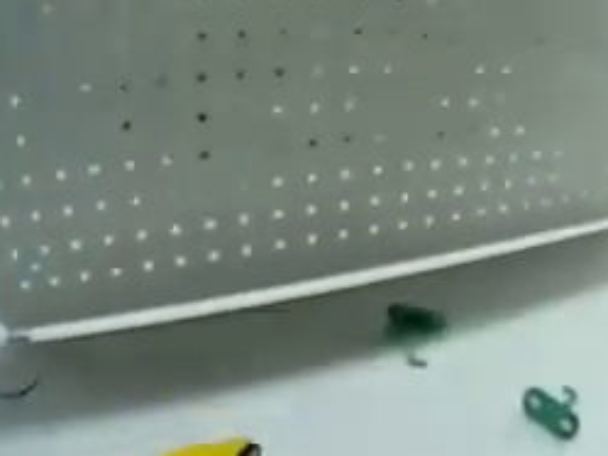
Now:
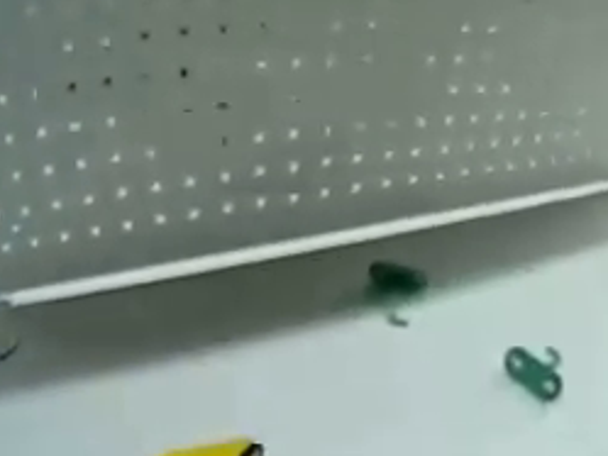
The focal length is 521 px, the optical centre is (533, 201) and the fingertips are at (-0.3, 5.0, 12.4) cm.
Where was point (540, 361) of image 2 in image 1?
[557, 400]
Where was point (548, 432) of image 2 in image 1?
out of view
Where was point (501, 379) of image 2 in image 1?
[519, 419]
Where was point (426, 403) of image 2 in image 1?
[445, 443]
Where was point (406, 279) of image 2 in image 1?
[424, 320]
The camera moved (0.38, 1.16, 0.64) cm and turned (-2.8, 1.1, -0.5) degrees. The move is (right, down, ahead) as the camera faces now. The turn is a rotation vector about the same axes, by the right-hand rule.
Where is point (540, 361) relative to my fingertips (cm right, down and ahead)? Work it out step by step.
Same point in image 1: (557, 400)
Lens distortion: too large to triangulate
Depth by eye ~ 32.0 cm
Right of the camera ~ 0.5 cm
Down from the camera ~ 10.2 cm
From the fingertips = (right, down, depth) - fingertips = (0.5, 10.2, 32.0) - (-0.3, 5.0, 12.4) = (0.8, 5.2, 19.6) cm
Between the fingers? no
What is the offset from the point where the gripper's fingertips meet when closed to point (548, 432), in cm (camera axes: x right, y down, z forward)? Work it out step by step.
Same point in image 1: out of view, so can't triangulate
Depth by eye ~ 29.0 cm
Right of the camera ~ 0.9 cm
Down from the camera ~ 13.9 cm
From the fingertips = (right, down, depth) - fingertips = (0.9, 13.9, 29.0) - (-0.3, 5.0, 12.4) = (1.2, 8.9, 16.6) cm
Between the fingers? no
